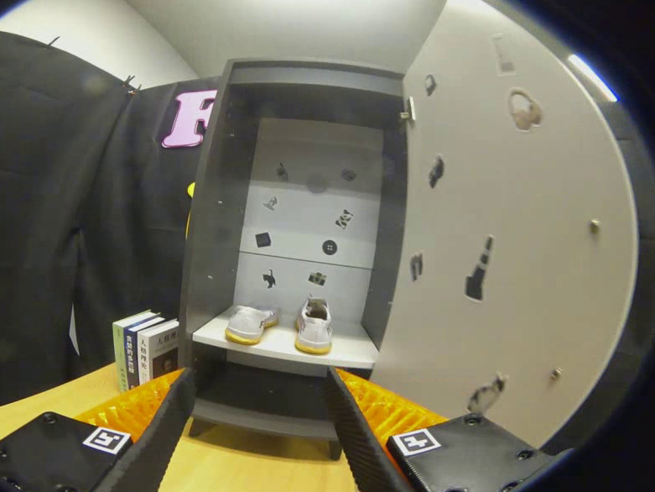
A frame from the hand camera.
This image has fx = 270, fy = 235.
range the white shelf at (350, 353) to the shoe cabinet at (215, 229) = 35.9 cm
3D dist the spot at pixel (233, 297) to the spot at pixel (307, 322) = 29.8 cm
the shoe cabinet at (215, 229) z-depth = 48.3 cm
